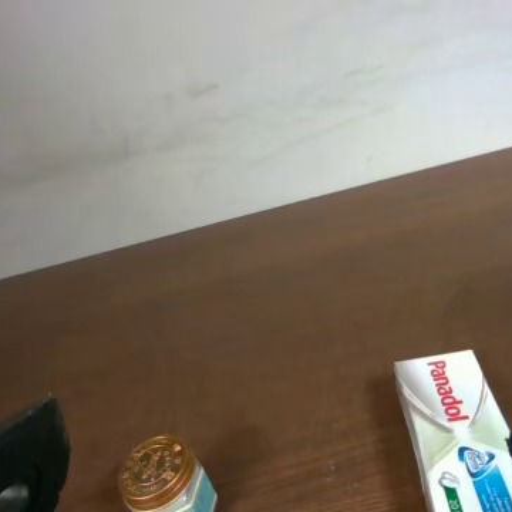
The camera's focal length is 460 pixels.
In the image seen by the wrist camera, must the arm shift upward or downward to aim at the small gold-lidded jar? down
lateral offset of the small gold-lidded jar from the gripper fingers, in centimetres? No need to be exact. left: 6
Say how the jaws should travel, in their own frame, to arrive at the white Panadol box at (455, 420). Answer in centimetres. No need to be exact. right: 9 / down: 12 / forward: 12
